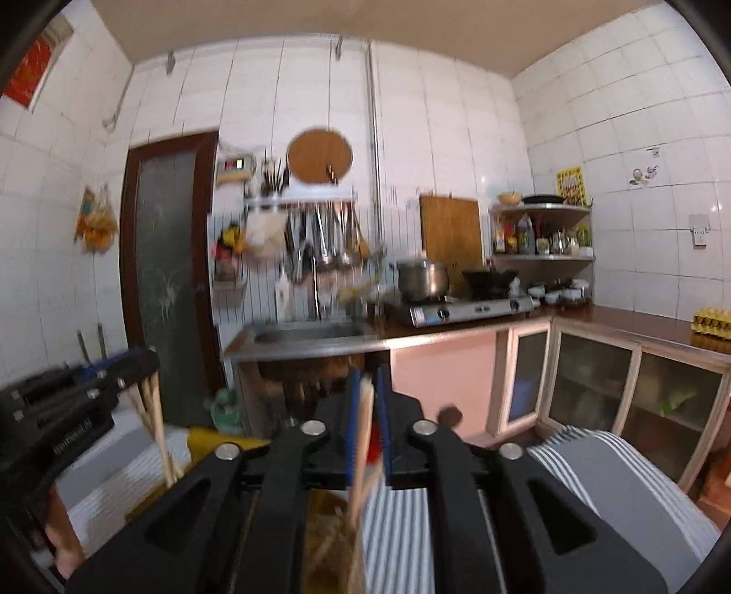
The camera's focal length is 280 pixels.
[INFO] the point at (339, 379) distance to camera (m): 1.1
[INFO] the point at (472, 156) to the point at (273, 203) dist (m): 1.4
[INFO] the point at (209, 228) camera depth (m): 1.3
